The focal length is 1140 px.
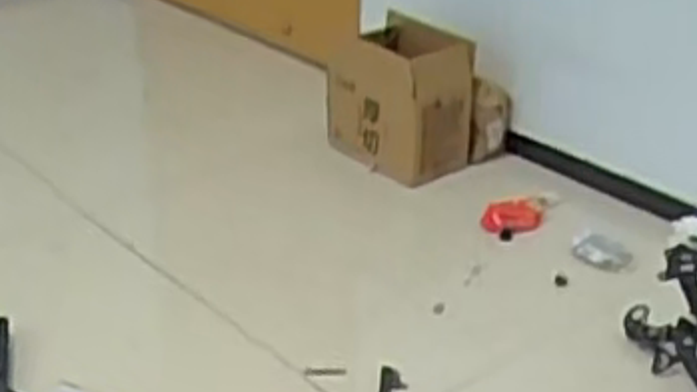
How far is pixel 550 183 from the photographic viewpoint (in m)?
2.081

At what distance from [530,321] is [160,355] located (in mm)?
559

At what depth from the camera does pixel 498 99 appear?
210.7 cm

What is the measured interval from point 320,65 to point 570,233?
649mm

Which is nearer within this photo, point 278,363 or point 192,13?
point 278,363

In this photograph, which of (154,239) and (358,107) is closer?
(154,239)

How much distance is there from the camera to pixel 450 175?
2.075 meters

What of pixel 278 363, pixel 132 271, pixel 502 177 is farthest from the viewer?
pixel 502 177

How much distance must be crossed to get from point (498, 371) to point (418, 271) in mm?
250

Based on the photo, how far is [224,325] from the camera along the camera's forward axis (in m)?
1.695

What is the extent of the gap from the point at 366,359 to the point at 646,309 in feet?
1.381

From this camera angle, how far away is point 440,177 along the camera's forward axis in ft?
6.838

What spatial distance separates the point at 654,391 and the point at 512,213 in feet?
1.620

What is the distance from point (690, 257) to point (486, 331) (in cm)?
31.8

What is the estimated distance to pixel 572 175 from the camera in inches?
84.79

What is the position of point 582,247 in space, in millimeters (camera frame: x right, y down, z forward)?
(380, 84, 1881)

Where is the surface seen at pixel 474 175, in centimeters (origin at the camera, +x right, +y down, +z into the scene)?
(22.4, -3.7, 205.8)

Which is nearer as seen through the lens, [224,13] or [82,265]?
[82,265]

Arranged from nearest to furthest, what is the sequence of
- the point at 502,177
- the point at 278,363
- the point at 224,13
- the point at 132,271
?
the point at 278,363, the point at 132,271, the point at 502,177, the point at 224,13

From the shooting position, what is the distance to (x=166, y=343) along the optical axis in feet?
5.600

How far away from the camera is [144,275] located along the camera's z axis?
1.820 meters

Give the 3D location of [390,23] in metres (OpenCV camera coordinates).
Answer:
(0.073, -0.304, 2.037)

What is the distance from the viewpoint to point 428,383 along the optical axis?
5.175 feet
